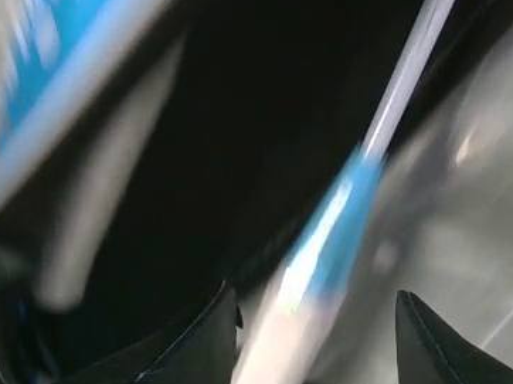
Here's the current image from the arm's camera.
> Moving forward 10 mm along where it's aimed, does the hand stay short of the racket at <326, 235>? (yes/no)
yes
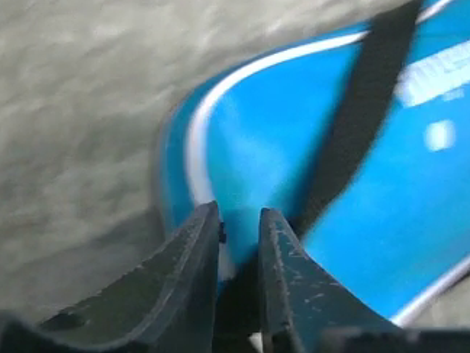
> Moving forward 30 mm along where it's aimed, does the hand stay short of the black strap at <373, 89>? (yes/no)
yes
